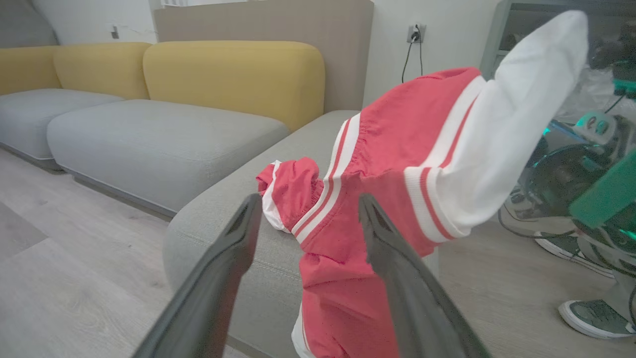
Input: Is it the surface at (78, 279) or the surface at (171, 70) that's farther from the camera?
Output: The surface at (171, 70) lies farther out.
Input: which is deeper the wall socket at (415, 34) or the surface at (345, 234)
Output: The wall socket at (415, 34) is the farther one.
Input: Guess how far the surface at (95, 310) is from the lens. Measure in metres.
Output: Roughly 0.66 metres.
